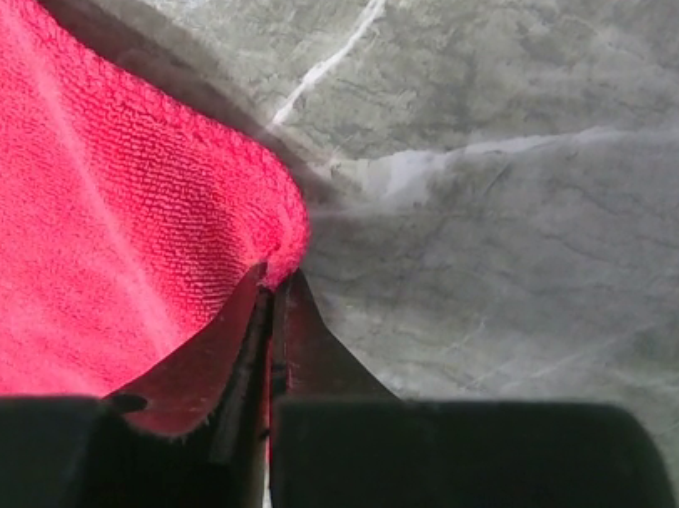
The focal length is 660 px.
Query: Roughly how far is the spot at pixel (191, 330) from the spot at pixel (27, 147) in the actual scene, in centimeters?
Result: 5.8 centimetres
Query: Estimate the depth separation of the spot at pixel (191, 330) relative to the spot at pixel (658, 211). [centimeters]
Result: 3.7 centimetres
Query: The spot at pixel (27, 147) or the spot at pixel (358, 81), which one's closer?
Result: The spot at pixel (358, 81)
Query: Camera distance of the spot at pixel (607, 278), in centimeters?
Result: 13.9 centimetres
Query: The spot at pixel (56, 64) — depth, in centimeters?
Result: 12.5 centimetres
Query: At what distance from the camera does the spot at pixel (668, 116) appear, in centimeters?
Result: 11.5 centimetres
